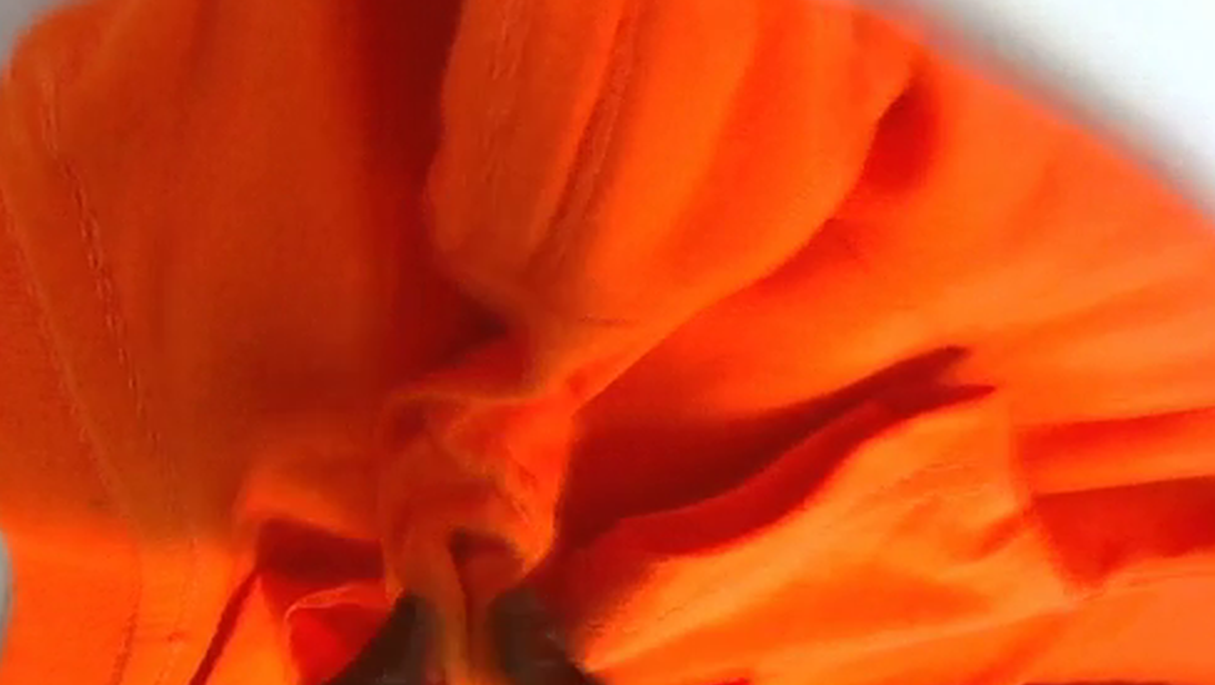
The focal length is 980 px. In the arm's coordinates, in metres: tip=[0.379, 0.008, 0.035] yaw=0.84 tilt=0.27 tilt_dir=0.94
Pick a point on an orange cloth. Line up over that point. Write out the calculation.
Orange cloth: at (429, 222)
Where the gripper would land: (462, 601)
Gap right in the image ~ -0.001 m
Gap up in the image ~ 0.062 m
Image right, in the arm's axes = (cos(yaw), sin(yaw)) = (cos(0.84), sin(0.84)) = (0.667, 0.745)
Image up, in the arm's axes = (-sin(yaw), cos(yaw)) = (-0.745, 0.667)
Move = gap right * image right + gap up * image up = -0.001 * (0.667, 0.745) + 0.062 * (-0.745, 0.667) = (-0.047, 0.041) m
Goal = tip + move = (0.379, 0.008) + (-0.047, 0.041) = (0.332, 0.049) m
Distance to move = sqrt((-0.047)**2 + 0.041**2) = 0.062 m
Lined up to begin with (within 0.02 m)? 0.062 >= 0.02, so no
